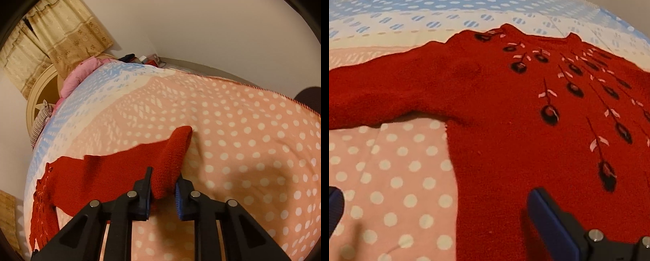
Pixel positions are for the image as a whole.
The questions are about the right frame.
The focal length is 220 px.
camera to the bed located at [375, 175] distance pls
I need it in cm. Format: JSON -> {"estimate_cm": 14.0}
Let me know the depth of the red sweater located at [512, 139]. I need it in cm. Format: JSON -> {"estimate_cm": 17.5}
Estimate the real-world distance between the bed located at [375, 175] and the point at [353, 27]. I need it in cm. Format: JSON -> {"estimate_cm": 38.2}
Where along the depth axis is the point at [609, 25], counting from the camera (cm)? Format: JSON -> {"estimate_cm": 56.4}
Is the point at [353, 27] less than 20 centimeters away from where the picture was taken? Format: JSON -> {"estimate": false}
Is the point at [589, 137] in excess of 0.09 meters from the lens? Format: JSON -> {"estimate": true}
